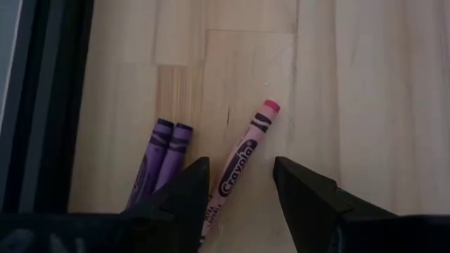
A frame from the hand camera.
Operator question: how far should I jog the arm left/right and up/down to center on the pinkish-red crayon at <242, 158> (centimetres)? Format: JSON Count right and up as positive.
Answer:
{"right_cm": -0.3, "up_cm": 0.9}
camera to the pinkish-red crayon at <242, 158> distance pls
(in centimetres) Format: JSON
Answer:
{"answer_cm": 9.9}
